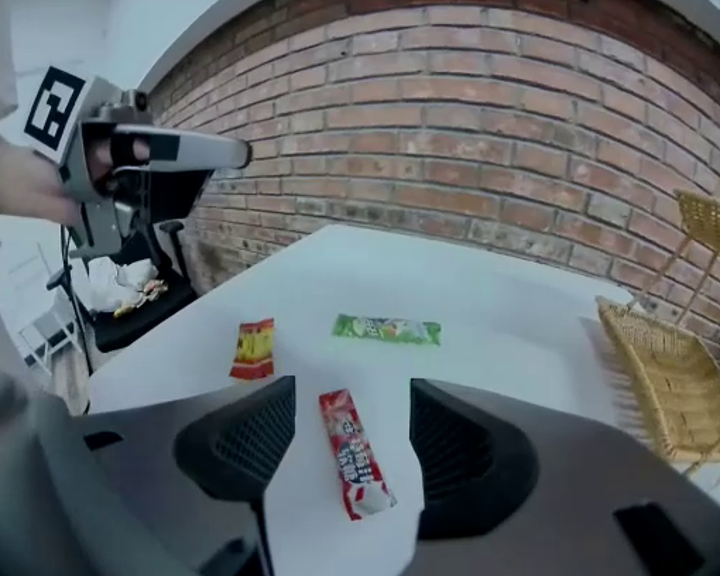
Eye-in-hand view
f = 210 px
[request] Pixel column 278, row 181 is it farther from camera than the red candy bar seen at column 357, row 456? (yes/no)
[reply] Yes
[request] Pixel column 465, row 252 is it farther from camera than pixel column 266, row 206? (yes/no)
[reply] No
[request] Pixel column 324, row 468 is it farther from camera than pixel column 482, row 232? (yes/no)
[reply] No
[request] Pixel column 298, row 329 is it farther from camera than pixel column 462, row 287? (yes/no)
[reply] No
